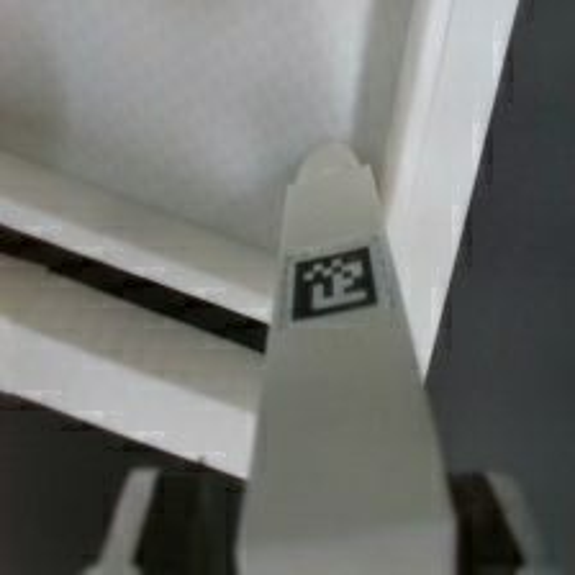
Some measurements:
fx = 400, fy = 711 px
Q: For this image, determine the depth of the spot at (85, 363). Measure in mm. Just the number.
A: 171
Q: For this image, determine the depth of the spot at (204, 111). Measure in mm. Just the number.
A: 173
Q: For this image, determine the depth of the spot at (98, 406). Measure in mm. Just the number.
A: 175
